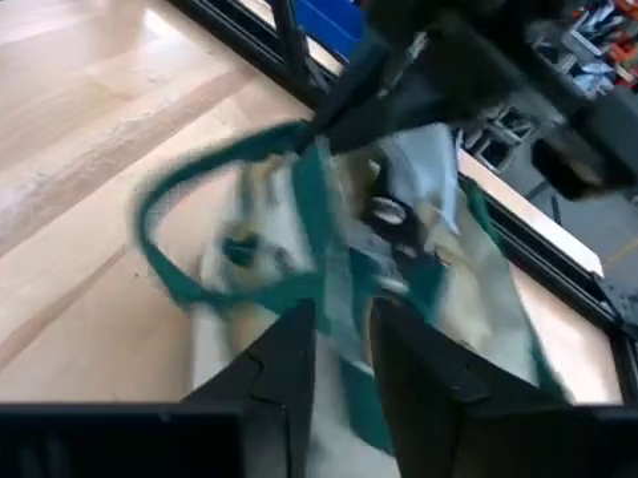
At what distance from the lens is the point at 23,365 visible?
208 mm

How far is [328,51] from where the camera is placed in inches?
24.11

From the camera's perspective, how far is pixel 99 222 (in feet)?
0.906

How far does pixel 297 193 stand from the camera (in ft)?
0.560

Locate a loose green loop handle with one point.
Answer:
(170, 252)

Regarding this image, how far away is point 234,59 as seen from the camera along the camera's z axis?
479 mm

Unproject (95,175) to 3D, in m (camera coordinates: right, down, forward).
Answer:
(-0.158, -0.045, 0.295)

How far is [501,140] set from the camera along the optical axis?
1.921m

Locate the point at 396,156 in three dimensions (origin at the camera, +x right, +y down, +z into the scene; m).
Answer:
(0.035, -0.038, 0.201)

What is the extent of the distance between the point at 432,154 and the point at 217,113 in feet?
0.860

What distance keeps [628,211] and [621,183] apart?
4140mm

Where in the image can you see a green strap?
(335,287)

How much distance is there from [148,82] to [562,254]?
1.727 ft

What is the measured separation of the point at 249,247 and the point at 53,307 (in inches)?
5.46

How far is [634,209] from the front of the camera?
3.690m

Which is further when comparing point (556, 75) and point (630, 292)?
point (630, 292)

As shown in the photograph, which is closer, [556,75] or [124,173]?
[556,75]

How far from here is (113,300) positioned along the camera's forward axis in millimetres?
251

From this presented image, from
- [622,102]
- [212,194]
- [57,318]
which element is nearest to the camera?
[622,102]
